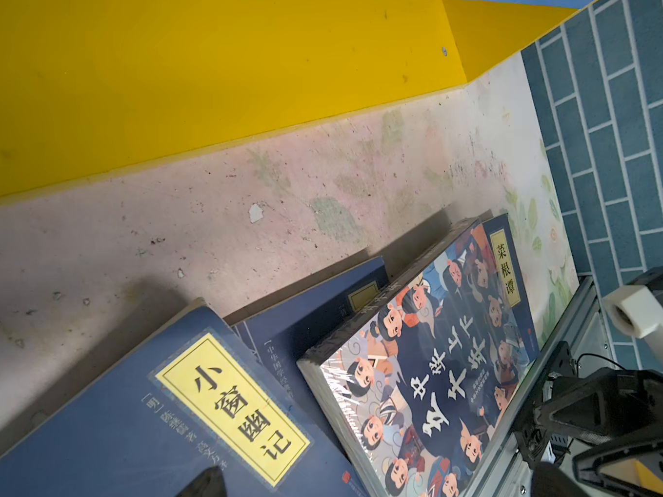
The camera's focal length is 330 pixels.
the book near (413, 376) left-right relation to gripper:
right
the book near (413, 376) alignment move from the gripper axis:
right by 1.2 in, down by 3.2 in
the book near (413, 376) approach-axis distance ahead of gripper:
5.4 in
